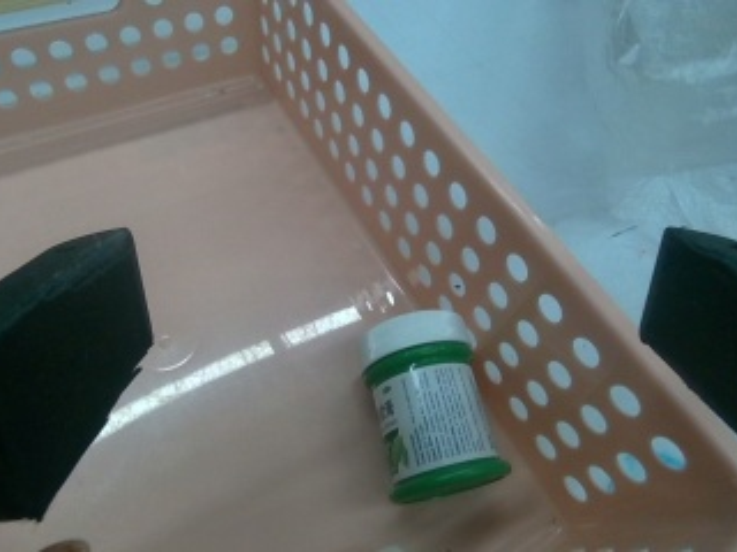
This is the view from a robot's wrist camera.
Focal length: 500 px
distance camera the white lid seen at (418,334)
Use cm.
Close to 16.1 centimeters.
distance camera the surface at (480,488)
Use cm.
Close to 17.6 centimeters.
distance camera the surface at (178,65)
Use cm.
Close to 24.9 centimeters.
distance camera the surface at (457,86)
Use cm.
Close to 28.9 centimeters.
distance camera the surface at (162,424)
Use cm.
Close to 17.7 centimeters.
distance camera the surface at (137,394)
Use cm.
Close to 18.2 centimeters.
